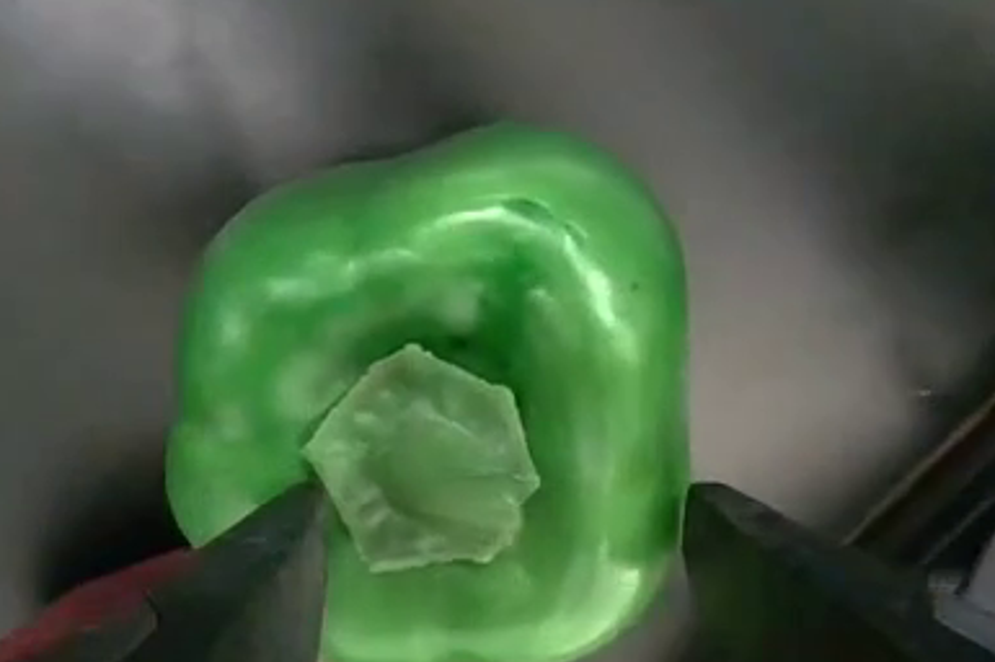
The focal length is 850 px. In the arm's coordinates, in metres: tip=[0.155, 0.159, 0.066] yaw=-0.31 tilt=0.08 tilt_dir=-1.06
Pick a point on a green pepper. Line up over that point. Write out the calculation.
Green pepper: at (430, 417)
Going straight down, the gripper lands at: (530, 528)
Gap right in the image ≈ -0.013 m
Gap up in the image ≈ 0.016 m
Image right, in the arm's axes = (cos(yaw), sin(yaw)) = (cos(-0.31), sin(-0.31)) = (0.952, -0.305)
Image up, in the arm's axes = (-sin(yaw), cos(yaw)) = (0.305, 0.952)
Move = gap right · image right + gap up · image up = -0.013 · (0.952, -0.305) + 0.016 · (0.305, 0.952) = (-0.007, 0.019) m
Goal = tip + move = (0.155, 0.159) + (-0.007, 0.019) = (0.148, 0.178) m
Distance to move = √((-0.007)² + 0.019²) = 0.02025 m
Lined up before the move (within 0.02 m)? 0.02025 ≥ 0.02, so no
